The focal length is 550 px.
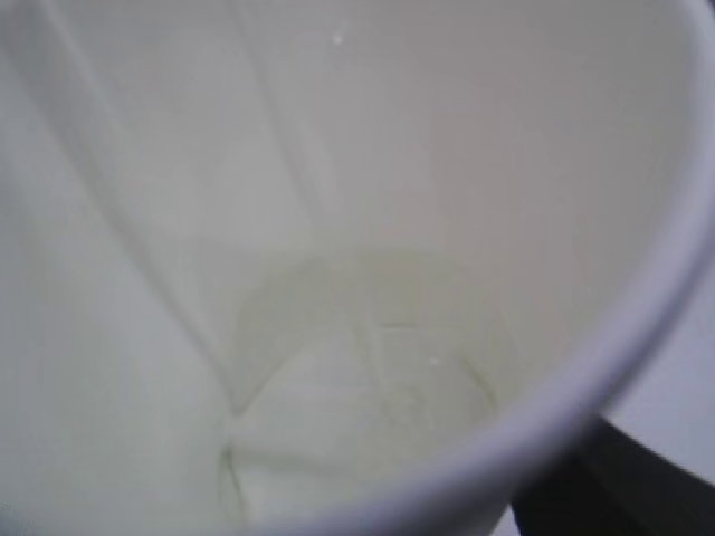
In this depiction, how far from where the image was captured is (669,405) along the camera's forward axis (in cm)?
28.0

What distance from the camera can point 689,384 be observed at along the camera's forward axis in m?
0.286

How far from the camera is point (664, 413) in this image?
0.277 m

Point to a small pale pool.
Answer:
(369, 381)

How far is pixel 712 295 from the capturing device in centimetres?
31.9

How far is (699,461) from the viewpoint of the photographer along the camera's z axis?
259 mm

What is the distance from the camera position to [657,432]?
27.2 cm

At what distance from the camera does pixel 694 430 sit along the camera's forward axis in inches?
10.60
